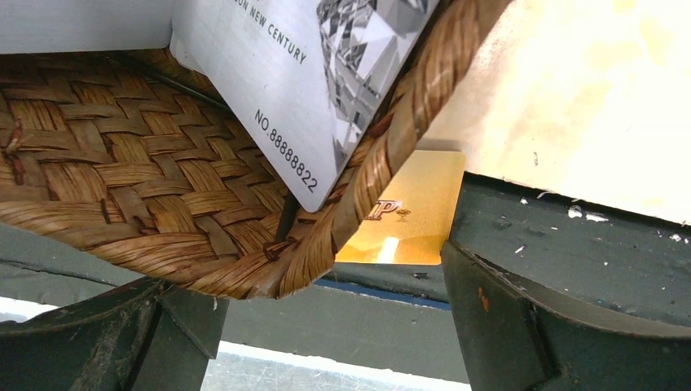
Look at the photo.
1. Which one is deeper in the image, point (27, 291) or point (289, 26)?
point (27, 291)
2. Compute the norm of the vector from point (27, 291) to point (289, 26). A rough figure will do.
about 8 inches
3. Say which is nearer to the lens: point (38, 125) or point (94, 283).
point (38, 125)
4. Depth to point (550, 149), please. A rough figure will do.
about 5 inches
